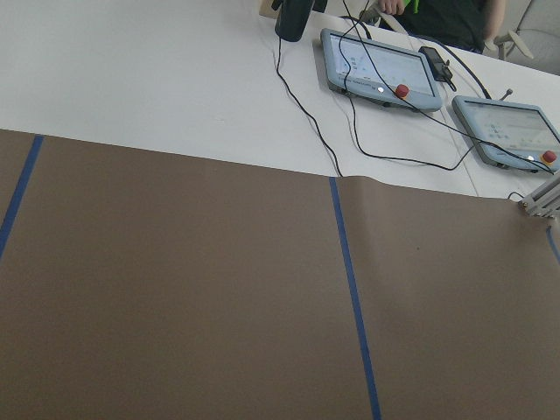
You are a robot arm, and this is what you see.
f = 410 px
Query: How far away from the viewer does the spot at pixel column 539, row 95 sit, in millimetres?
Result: 1231 mm
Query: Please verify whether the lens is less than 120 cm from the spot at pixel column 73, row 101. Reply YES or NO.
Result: YES
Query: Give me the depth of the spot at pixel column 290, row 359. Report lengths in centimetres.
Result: 44.3 cm
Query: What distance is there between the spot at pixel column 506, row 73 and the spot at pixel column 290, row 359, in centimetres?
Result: 121.0 cm
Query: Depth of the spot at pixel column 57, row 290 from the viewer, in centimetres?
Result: 41.1 cm
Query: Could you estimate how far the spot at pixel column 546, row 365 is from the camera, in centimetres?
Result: 54.2 cm
